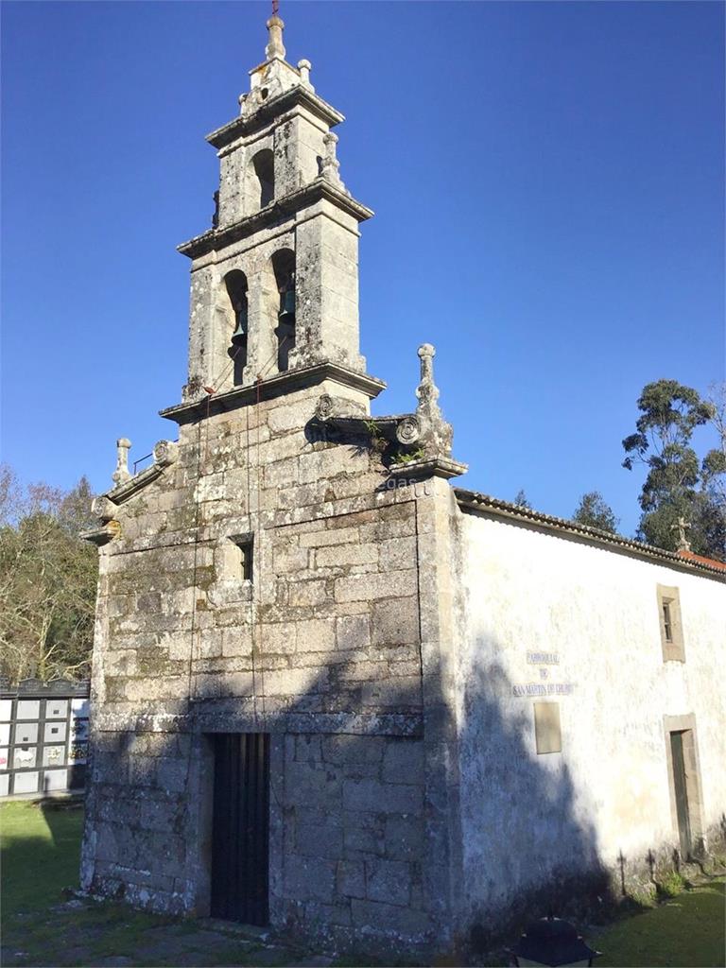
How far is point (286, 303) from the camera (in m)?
9.680
